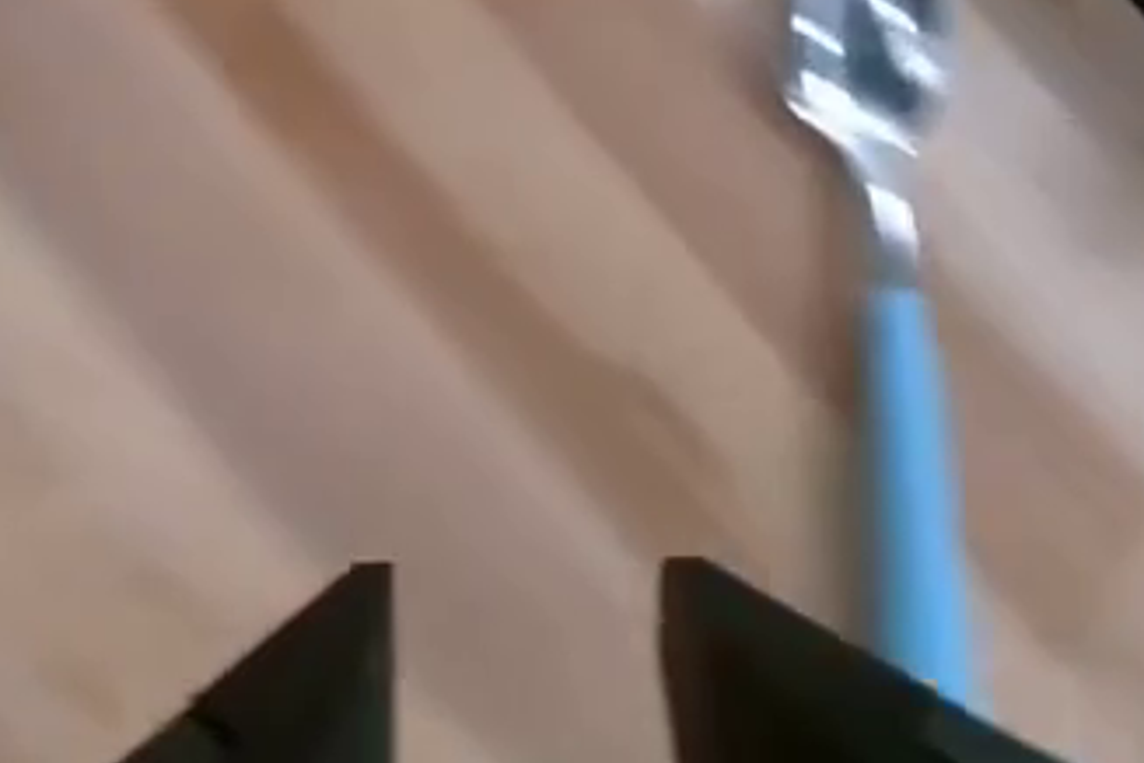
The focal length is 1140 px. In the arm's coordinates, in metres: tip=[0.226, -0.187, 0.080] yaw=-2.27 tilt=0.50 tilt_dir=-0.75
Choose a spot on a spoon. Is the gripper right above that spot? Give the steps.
Spoon: at (869, 26)
Where the gripper would land: (471, 591)
Error right in the image ≈ 0.076 m
Error up in the image ≈ 0.107 m
Image right, in the arm's axes = (cos(yaw), sin(yaw)) = (cos(-2.27), sin(-2.27)) = (-0.644, -0.765)
Image up, in the arm's axes = (-sin(yaw), cos(yaw)) = (0.765, -0.644)
Move = error right * image right + error up * image up = 0.076 * (-0.644, -0.765) + 0.107 * (0.765, -0.644) = (0.033, -0.127) m
Goal = tip + move = (0.226, -0.187) + (0.033, -0.127) = (0.259, -0.314) m
Distance to move = sqrt(0.033^2 + (-0.127)^2) = 0.131 m
Lined up (within 0.02 m)? 0.131 >= 0.02, so no
